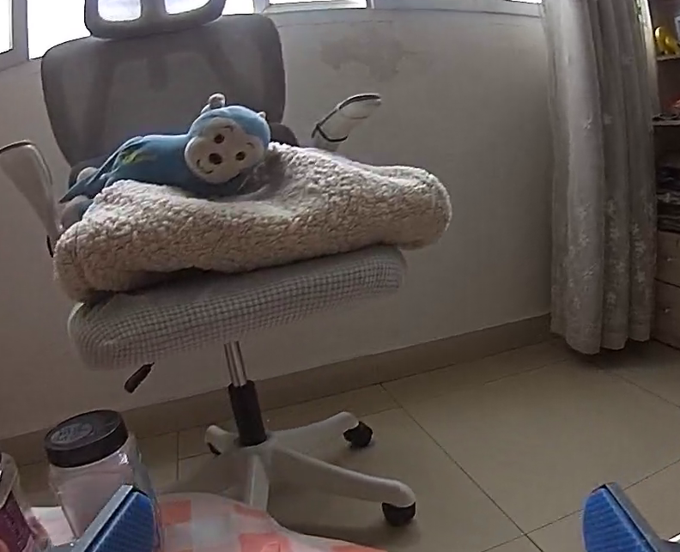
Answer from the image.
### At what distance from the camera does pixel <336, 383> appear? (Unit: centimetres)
149.9 centimetres.

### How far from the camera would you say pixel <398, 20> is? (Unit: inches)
54.9 inches.

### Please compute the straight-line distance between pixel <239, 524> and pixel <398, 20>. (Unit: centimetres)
135.3 centimetres.

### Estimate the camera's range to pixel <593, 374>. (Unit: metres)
1.366 metres.

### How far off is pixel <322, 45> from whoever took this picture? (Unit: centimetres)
135.5 centimetres.

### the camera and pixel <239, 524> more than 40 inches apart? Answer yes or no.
No.

